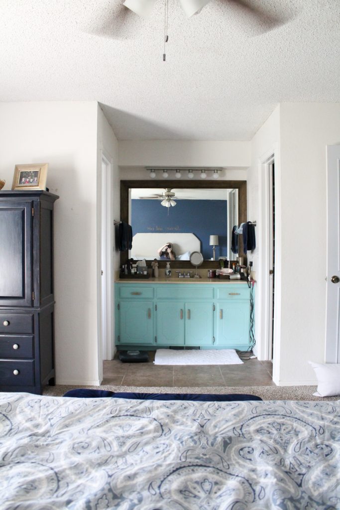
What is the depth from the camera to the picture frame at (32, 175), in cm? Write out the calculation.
Opposite edges: (13, 176), (47, 176)
Actual size across the line of sight ≈ 29.6 cm
Size in pixels = 47 - 13 = 34 px
Focal length ≈ 330 px
Depth = focal length × actual size / size in pixels = 330 × 29.6 / 34 = 287.3 cm
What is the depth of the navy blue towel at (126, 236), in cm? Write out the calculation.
Opposite edges: (125, 222), (125, 251)
Actual size across the line of sight ≈ 34.7 cm
Size in pixels = 251 - 222 = 29 px
Depth = focal length × actual size / size in pixels = 330 × 34.7 / 29 = 394.9 cm
